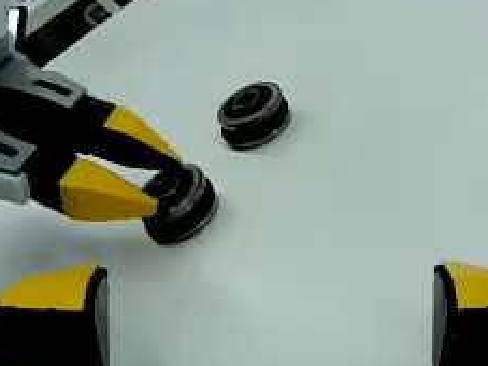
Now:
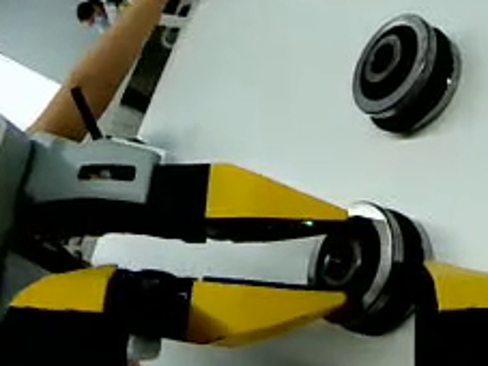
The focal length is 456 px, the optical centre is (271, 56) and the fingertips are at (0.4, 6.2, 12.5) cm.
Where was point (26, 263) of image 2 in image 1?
out of view
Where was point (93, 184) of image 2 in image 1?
[39, 89]
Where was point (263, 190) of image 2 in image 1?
[141, 127]
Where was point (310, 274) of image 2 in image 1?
[145, 185]
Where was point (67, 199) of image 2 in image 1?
[18, 90]
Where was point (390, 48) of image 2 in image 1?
[252, 95]
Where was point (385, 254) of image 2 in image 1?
[190, 193]
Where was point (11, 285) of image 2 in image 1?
out of view
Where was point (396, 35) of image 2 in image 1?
[260, 90]
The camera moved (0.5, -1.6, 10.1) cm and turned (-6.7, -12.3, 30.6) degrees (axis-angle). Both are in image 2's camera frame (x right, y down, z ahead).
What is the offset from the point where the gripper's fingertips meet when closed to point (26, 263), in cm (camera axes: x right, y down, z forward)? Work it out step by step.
In image 1: out of view, so can't triangulate
Estimated depth ≈ 14.5 cm
Right of the camera ≈ -9.5 cm
Down from the camera ≈ 8.0 cm
Offset = (right, down, depth) − fingertips = (-9.5, 8.0, 14.5) − (0.4, 6.2, 12.5) = (-9.9, 1.8, 2.0) cm
Would the fingertips close on that exact spot? no
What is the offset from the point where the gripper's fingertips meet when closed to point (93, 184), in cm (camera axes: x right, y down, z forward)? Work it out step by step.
In image 1: (39, 89)
Lens distortion: too large to triangulate
Estimated depth ≈ 15.5 cm
Right of the camera ≈ -6.6 cm
Down from the camera ≈ 4.7 cm
Offset = (right, down, depth) − fingertips = (-6.6, 4.7, 15.5) − (0.4, 6.2, 12.5) = (-7.0, -1.5, 3.0) cm
Would the fingertips close on that exact spot? no
